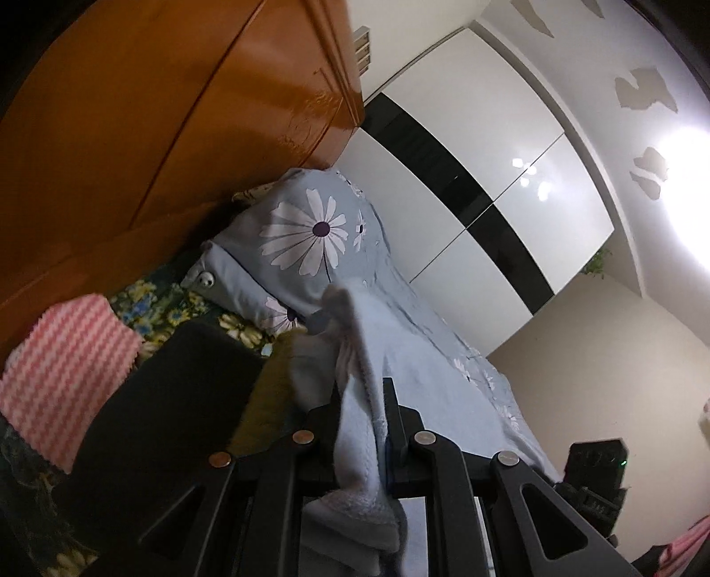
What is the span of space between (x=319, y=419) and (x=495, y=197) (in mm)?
1994

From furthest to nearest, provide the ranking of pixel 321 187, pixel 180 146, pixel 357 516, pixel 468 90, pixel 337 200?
pixel 468 90 → pixel 337 200 → pixel 321 187 → pixel 180 146 → pixel 357 516

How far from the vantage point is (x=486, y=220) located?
5.585ft

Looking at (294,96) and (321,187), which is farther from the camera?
(321,187)

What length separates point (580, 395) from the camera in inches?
81.27

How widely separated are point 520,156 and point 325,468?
2128 mm

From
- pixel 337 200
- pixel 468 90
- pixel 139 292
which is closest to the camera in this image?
pixel 139 292

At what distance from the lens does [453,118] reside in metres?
1.38

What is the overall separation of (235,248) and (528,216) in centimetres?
199.6

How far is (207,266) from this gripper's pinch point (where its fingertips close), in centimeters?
42.0

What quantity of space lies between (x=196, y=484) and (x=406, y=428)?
0.07 meters

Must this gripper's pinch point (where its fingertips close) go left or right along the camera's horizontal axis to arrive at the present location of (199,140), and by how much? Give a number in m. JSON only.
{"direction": "left", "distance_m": 0.198}

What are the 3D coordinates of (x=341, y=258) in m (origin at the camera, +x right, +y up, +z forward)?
(-0.039, 0.116, 0.588)

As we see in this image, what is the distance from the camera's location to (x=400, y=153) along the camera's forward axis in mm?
1530

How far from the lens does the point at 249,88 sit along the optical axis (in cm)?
24.8

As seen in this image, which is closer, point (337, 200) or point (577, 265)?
point (337, 200)

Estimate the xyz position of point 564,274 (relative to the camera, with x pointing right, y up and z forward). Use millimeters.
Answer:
(1768, 317, 1847)

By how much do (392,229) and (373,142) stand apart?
23.84 inches

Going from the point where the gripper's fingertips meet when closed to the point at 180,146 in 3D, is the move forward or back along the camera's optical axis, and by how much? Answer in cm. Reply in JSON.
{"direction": "forward", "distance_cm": 9.1}

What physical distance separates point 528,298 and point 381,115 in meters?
1.80

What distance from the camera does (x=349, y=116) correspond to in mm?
884

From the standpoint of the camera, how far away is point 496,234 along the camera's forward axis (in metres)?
1.75

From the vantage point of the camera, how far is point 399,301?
124.8 centimetres

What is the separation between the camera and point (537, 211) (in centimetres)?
162.7

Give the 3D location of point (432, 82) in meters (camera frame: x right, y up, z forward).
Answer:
(0.481, 1.497, 1.265)

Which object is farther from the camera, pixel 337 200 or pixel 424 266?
pixel 424 266

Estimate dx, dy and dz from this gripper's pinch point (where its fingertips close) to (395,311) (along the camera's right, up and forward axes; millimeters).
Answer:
(151, 36, 1001)
